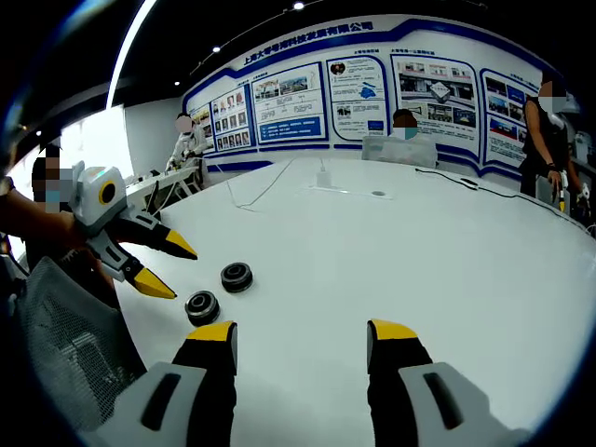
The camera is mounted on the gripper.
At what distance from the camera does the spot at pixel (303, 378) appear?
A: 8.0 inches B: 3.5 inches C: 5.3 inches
C
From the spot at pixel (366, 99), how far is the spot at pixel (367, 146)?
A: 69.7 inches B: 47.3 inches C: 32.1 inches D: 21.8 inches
B
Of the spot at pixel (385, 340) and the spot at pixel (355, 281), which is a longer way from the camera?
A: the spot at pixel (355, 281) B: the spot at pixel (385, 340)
A
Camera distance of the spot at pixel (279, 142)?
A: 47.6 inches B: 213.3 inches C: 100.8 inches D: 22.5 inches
C
